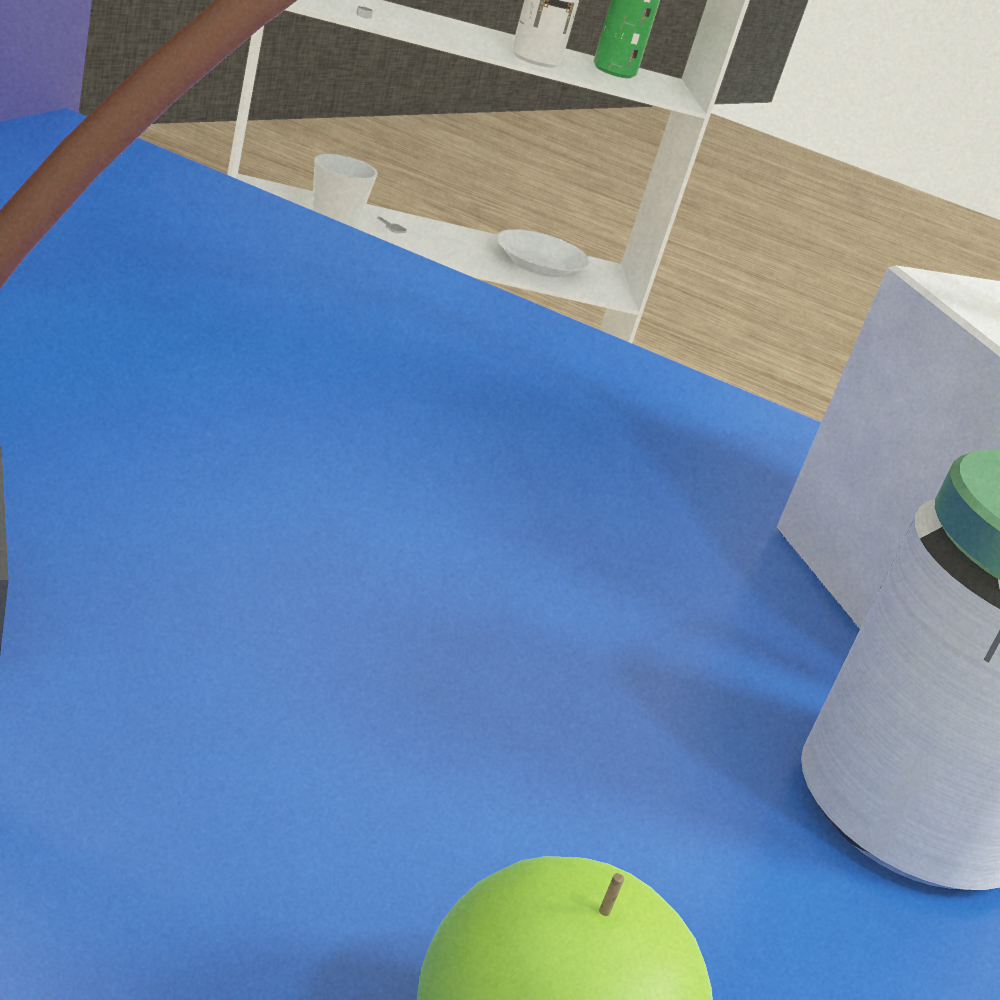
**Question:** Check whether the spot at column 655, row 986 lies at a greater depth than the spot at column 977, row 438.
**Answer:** No

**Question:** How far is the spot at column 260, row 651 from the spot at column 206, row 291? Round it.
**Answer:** 27 centimetres

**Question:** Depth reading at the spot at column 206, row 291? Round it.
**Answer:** 66 centimetres

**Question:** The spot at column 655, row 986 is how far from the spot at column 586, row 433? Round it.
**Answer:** 37 centimetres

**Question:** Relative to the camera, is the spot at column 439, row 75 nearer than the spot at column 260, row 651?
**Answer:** No

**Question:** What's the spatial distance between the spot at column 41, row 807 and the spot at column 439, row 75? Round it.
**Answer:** 366 centimetres

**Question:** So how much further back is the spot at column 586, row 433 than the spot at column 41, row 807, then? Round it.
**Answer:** 27 centimetres

